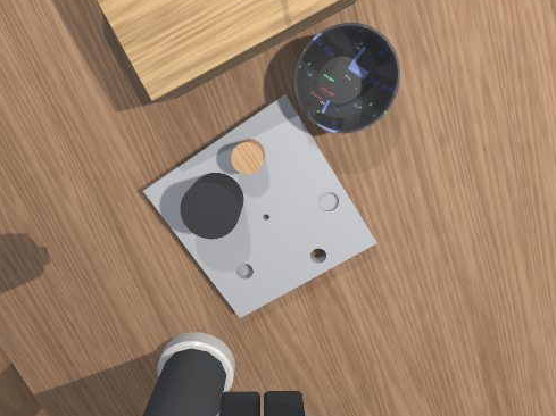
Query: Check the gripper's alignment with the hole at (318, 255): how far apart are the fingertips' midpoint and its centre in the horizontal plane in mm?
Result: 104
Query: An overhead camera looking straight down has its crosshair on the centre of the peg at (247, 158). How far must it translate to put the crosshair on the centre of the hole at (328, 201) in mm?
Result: 90
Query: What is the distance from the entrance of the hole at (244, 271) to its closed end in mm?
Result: 9
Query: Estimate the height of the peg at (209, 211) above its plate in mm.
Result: 40
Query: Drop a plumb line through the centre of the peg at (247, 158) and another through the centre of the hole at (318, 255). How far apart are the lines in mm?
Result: 126
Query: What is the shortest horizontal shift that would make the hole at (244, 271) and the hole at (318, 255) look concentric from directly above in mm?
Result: 79
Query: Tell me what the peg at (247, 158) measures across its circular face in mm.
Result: 29
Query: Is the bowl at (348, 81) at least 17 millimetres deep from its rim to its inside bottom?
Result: yes
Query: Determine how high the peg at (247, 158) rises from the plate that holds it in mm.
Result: 23
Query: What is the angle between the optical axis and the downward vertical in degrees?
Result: 18
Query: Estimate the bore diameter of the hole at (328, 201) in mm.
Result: 20
